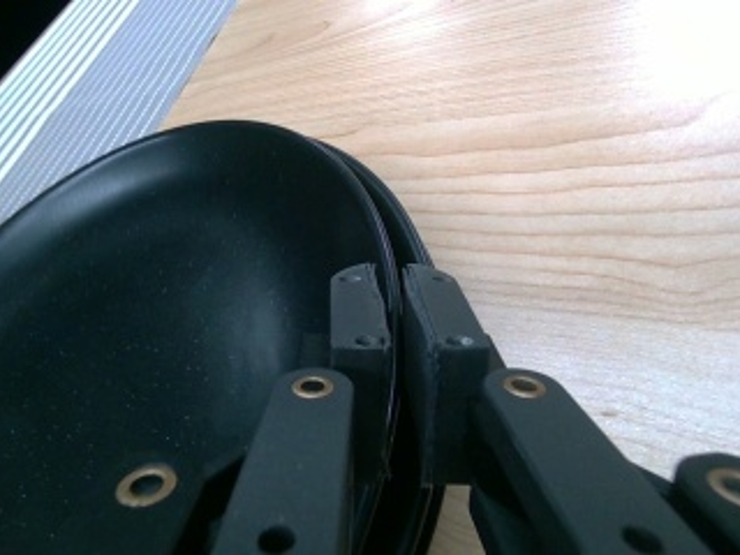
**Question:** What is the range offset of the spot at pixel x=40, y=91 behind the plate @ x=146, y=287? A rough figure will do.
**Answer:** The spot at pixel x=40, y=91 sits 25 centimeters further back.

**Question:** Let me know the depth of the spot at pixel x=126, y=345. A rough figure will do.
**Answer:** Maybe 18 centimeters.

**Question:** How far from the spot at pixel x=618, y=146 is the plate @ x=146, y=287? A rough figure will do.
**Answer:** I'd say 17 centimeters.

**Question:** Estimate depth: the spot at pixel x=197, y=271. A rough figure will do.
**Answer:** 18 centimeters.

